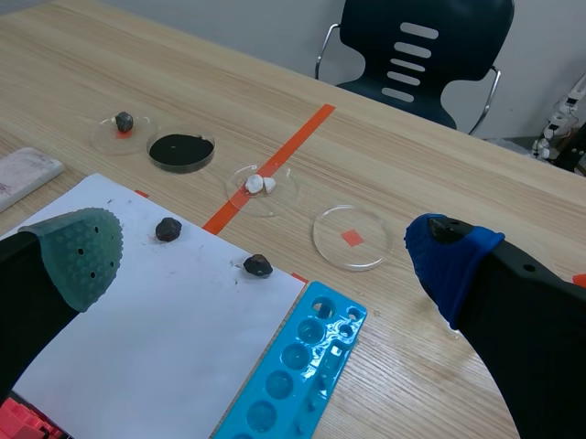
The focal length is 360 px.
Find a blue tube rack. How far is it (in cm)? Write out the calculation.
Position in the image: (281, 402)
Edges: (264, 357), (329, 397)
Span in pixels = √((329 − 264)² + (397 − 357)²) = 76 px
Real span ≈ 5.3 cm
Depth = focal length × real span ÷ span in pixels = 360 × 5.3 ÷ 76 = 25.1 cm
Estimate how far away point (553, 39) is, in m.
1.398
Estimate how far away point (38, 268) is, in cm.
8.2
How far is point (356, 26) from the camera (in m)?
1.060
